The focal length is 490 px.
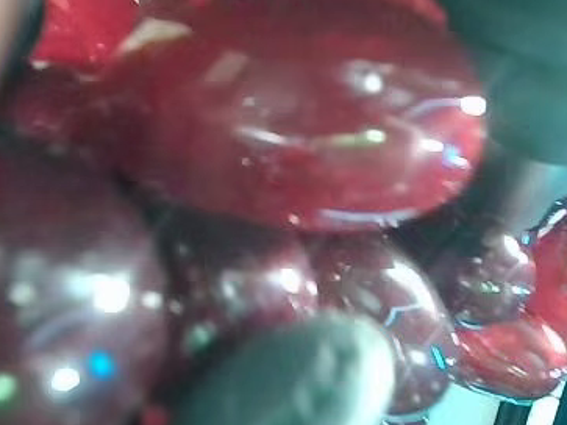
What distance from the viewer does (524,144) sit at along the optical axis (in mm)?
68

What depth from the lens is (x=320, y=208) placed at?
0.06 meters

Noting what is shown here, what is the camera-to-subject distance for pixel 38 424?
0.05 m

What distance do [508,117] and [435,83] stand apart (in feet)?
0.05

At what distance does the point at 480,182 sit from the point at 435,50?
0.03 meters

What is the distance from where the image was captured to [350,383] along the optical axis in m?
0.06

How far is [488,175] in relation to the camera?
0.251 feet

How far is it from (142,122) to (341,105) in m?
0.02

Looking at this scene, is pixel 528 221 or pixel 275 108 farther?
pixel 528 221

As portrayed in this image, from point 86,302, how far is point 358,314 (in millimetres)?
33

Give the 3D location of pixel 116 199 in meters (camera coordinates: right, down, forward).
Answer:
(-0.019, -0.002, 0.055)

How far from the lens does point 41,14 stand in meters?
0.07

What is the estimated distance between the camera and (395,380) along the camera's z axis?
68 millimetres

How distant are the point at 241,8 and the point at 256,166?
2.0 cm

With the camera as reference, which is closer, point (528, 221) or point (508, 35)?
point (508, 35)

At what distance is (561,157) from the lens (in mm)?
68

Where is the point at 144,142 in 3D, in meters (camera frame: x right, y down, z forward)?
(-0.016, -0.008, 0.057)

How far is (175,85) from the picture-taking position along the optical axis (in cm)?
5.6

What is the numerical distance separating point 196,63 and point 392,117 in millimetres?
24

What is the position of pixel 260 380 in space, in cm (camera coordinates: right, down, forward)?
(-0.3, 1.9, 5.6)
